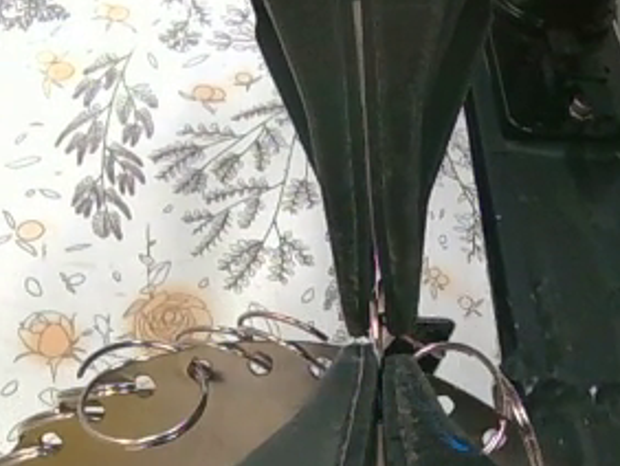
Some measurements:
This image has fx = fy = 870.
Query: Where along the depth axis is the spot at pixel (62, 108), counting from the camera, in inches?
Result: 14.2in
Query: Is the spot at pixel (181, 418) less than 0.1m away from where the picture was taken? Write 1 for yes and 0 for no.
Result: 0
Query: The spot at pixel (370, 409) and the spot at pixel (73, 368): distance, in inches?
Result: 7.4in
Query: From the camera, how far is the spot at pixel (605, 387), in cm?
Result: 29.5cm
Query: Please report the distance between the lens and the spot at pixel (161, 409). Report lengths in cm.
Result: 15.8cm
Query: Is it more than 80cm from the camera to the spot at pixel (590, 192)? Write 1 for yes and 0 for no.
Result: 0
